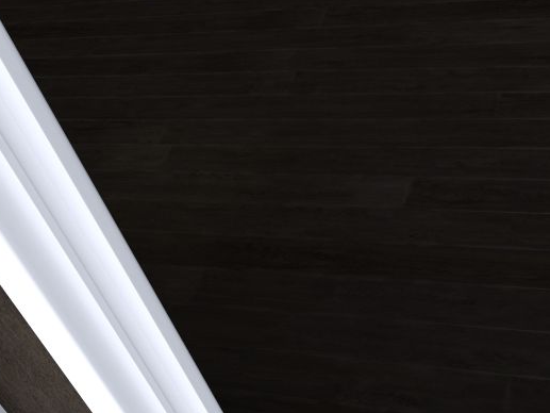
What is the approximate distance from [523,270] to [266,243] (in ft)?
2.11

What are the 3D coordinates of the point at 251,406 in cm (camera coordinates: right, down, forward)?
(-5, 42, 205)

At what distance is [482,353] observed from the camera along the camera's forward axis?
6.43 ft

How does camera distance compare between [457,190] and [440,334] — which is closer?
[440,334]

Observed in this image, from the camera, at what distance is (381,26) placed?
2.88 meters

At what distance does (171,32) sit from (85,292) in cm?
303

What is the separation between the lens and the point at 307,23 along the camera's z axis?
3002 millimetres

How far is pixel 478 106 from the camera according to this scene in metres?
2.49

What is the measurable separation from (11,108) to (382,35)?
2700 mm

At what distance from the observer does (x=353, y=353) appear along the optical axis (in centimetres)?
206

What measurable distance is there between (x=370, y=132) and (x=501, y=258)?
59 centimetres

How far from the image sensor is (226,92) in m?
2.87

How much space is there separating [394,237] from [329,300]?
22 centimetres

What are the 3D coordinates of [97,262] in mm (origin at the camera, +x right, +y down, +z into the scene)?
(-46, 14, 252)

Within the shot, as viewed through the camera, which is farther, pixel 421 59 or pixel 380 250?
pixel 421 59

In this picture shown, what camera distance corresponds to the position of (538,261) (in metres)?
2.08

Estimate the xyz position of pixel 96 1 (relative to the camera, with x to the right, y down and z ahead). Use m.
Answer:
(-0.67, -0.77, 3.52)

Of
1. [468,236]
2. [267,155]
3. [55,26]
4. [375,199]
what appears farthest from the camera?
[55,26]

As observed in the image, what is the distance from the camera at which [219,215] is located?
2.49 metres

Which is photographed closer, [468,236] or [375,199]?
[468,236]

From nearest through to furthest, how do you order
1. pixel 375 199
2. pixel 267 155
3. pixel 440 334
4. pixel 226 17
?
pixel 440 334 → pixel 375 199 → pixel 267 155 → pixel 226 17

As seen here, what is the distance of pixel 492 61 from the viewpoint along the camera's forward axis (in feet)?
8.56

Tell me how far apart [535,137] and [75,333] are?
2222mm
